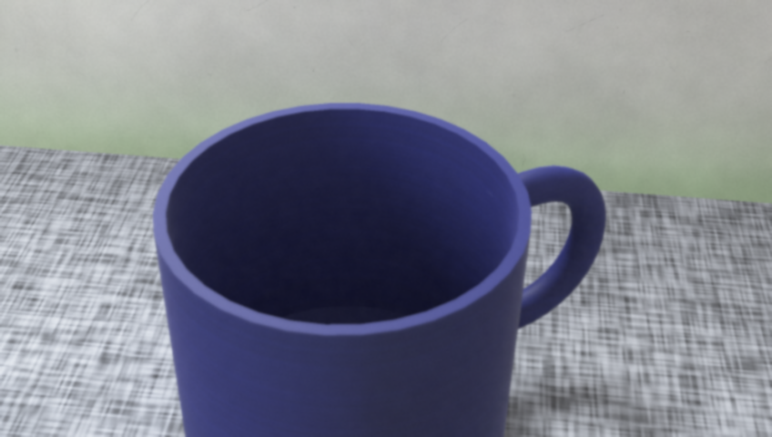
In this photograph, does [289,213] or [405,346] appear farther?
[289,213]

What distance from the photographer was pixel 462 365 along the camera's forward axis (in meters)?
0.24

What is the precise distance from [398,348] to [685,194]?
24.9 centimetres

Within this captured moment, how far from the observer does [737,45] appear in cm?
39.3

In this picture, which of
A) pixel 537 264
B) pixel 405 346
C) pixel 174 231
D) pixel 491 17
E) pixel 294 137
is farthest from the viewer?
pixel 491 17

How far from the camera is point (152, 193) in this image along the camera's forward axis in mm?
387

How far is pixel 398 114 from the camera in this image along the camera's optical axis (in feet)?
0.94

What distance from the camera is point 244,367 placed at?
0.759ft

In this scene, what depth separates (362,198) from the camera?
305 mm

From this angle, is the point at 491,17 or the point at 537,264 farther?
the point at 491,17

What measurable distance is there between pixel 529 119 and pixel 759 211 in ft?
0.31

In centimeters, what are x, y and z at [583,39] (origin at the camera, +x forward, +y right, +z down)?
(39.8, 7.5, -6.8)

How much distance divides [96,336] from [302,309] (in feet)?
0.21

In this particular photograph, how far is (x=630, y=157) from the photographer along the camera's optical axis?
1.405 ft

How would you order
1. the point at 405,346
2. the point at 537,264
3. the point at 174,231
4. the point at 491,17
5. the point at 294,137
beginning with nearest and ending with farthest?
the point at 405,346, the point at 174,231, the point at 294,137, the point at 537,264, the point at 491,17

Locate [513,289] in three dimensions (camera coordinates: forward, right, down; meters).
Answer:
(0.243, 0.029, 0.016)

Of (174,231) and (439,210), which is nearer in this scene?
(174,231)

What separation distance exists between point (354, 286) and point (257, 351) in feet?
0.34

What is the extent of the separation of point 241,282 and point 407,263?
0.05m

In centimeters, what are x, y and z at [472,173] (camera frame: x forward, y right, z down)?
(28.0, 2.3, -1.2)

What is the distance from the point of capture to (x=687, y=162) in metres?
0.43

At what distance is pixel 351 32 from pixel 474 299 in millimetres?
203

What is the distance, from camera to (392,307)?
1.080 feet
